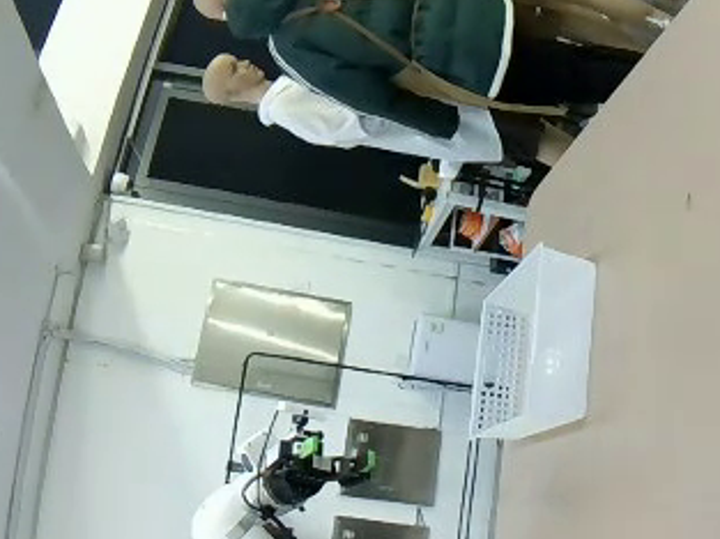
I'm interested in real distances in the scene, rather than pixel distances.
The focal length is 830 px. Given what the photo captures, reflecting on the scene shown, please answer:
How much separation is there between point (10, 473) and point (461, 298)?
2484 mm

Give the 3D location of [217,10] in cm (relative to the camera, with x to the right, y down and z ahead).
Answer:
(-41.5, -72.3, 226.0)

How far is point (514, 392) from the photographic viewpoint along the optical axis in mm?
1170

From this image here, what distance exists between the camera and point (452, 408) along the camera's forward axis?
4.263 m

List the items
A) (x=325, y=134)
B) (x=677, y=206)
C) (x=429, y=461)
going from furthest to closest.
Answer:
1. (x=429, y=461)
2. (x=325, y=134)
3. (x=677, y=206)

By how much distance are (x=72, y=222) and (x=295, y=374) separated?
1.388m

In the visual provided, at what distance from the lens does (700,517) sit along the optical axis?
610 mm

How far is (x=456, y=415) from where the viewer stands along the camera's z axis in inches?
167.69

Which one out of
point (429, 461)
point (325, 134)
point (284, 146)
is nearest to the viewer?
point (325, 134)

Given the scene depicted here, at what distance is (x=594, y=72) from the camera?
2296mm

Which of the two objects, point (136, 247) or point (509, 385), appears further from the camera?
point (136, 247)

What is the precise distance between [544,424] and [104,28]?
12.796 ft

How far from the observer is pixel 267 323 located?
4.325 m

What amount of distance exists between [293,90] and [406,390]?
83.94 inches

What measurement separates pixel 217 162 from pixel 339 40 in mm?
2460

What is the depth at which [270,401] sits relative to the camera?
4.210 m

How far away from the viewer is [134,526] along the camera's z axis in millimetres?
3979

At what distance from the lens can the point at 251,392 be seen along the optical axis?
4.216 metres

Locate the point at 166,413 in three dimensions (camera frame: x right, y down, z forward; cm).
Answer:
(-99.7, 71.3, 415.0)

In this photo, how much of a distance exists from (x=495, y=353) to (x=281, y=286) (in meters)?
3.239

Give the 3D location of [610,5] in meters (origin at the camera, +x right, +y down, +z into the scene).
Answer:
(0.774, -0.853, 2.493)

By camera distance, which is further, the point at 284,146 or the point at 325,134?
the point at 284,146
